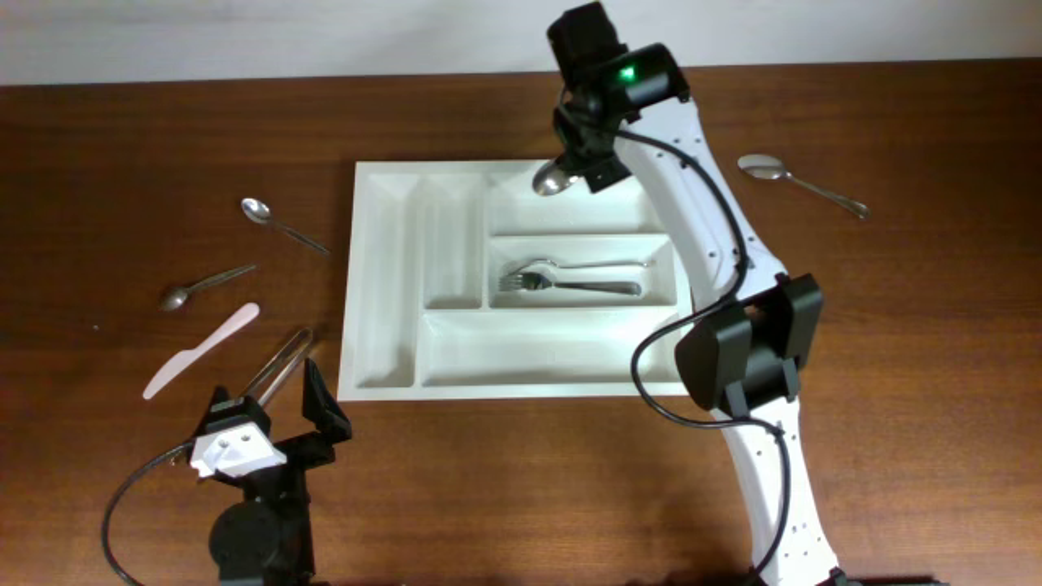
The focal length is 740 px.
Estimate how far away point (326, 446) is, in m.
0.728
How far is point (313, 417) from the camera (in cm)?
70.2
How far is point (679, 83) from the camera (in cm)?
61.7
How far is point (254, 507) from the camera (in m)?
0.600
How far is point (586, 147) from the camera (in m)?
0.754
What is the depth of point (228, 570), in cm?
57.7
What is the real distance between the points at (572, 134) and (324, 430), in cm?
39.9
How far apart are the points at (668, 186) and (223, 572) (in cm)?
46.1
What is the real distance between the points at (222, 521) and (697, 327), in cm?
40.8
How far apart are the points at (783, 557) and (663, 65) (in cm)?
44.3
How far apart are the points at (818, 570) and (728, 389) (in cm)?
20.9
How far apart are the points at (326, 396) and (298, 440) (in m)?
0.067
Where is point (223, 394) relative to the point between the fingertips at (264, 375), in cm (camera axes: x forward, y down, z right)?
0.3, 2.0, -4.3
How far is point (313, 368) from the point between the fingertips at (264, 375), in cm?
5.4
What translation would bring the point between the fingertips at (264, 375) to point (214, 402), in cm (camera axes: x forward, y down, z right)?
-1.9, 2.6, -4.4
